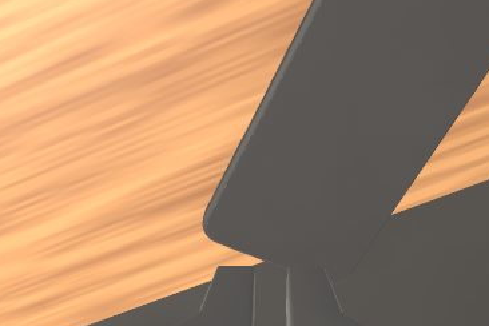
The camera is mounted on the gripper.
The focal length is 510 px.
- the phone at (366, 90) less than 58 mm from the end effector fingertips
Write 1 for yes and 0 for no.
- 0
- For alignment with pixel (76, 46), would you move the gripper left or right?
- Left.
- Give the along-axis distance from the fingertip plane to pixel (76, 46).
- About 108 mm.
